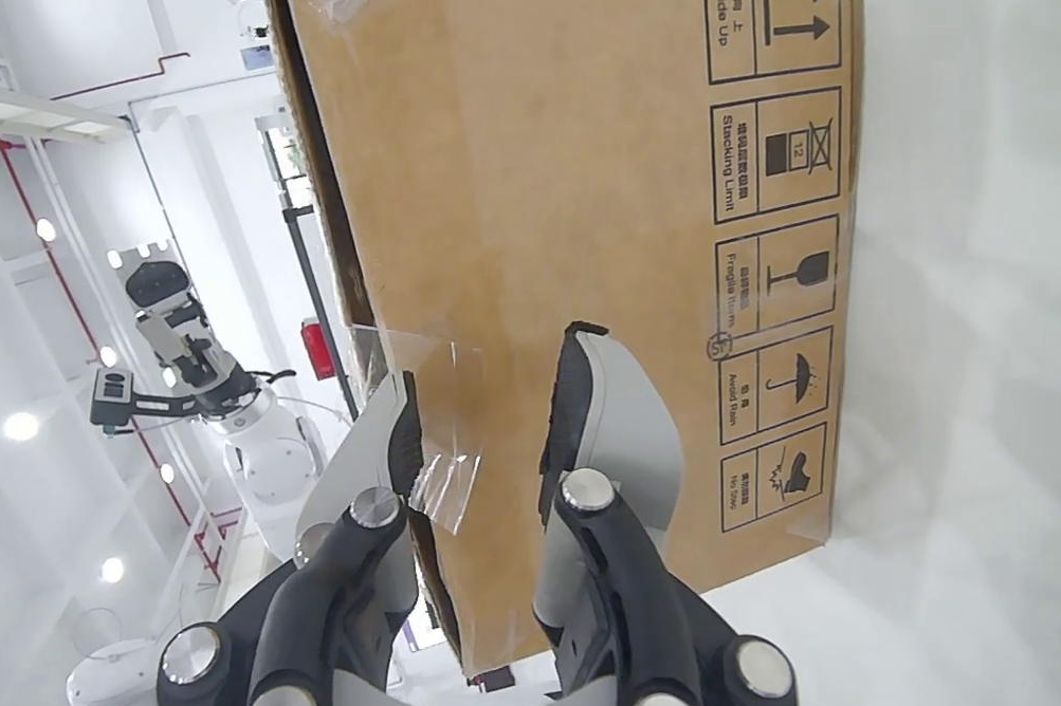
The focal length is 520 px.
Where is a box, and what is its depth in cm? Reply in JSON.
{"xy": [565, 96], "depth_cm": 14.0}
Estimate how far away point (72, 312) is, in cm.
528.7
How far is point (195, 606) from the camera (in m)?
5.372
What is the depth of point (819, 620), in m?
0.242
